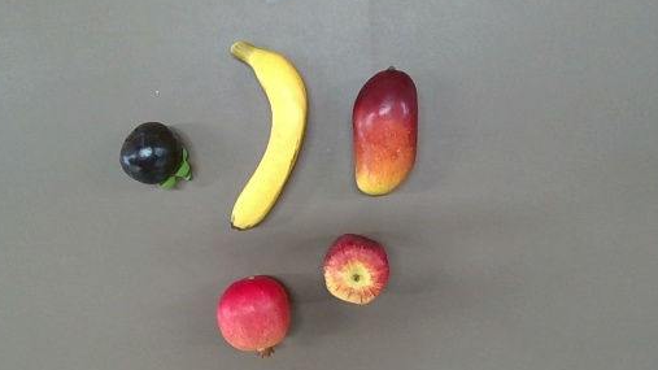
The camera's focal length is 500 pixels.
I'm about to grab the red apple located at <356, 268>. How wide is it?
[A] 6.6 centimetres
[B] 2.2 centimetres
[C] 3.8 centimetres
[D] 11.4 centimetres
A
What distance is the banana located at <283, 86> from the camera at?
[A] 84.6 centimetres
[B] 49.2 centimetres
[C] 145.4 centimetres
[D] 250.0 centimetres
B
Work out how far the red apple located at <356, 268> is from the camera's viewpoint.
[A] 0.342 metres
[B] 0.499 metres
B
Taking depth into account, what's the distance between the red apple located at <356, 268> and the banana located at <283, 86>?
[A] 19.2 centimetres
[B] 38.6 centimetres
A
